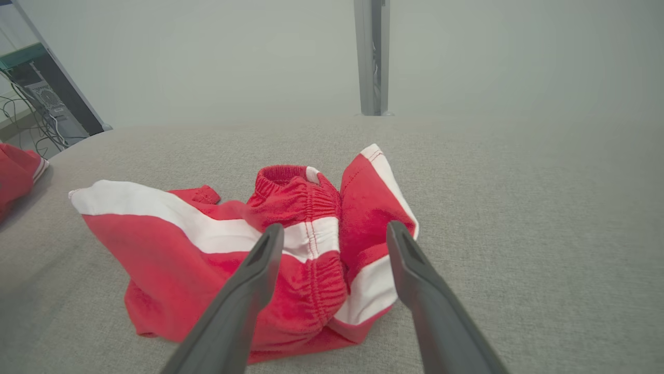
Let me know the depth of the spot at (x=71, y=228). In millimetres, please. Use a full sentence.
The spot at (x=71, y=228) sits 278 millimetres from the camera.
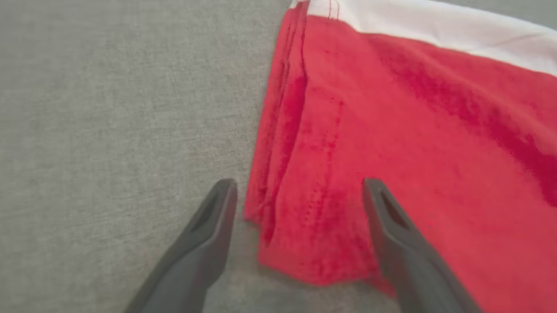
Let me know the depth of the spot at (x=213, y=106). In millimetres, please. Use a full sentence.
The spot at (x=213, y=106) sits 142 millimetres from the camera.
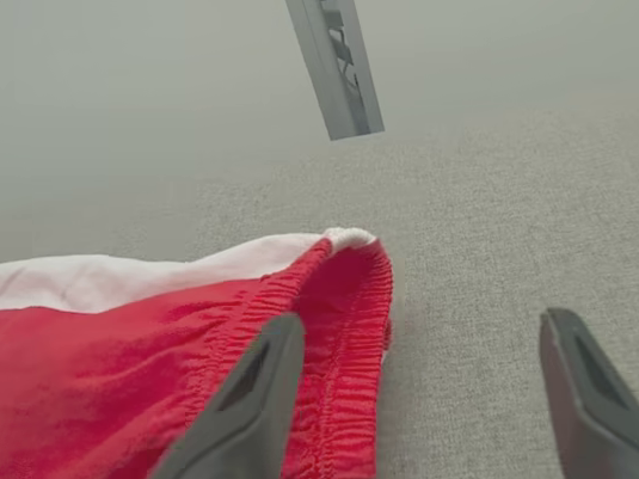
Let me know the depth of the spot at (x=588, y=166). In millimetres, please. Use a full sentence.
The spot at (x=588, y=166) sits 301 millimetres from the camera.
